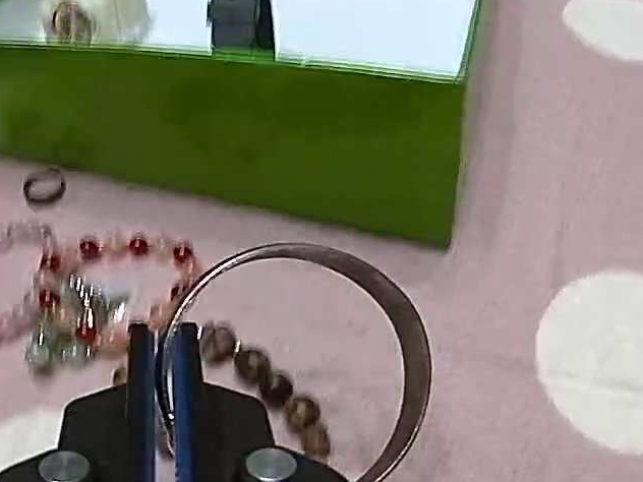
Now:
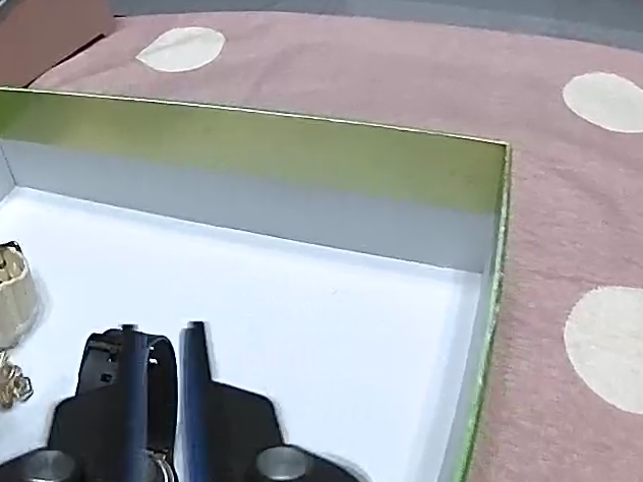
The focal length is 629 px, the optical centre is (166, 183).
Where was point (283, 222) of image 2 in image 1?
out of view
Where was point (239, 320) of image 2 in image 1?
[312, 12]
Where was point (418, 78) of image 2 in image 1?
out of view
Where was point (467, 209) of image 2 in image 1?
out of view
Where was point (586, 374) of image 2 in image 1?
[584, 40]
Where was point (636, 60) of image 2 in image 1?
out of view
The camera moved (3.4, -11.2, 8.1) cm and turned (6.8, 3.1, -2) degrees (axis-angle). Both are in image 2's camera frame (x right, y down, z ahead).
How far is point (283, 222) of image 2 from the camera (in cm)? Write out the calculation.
In image 1: out of view, so can't triangulate
Depth by eye ≈ 29.0 cm
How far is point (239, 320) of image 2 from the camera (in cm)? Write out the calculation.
In image 1: (312, 12)
Lens distortion: too large to triangulate
Depth by eye ≈ 26.6 cm
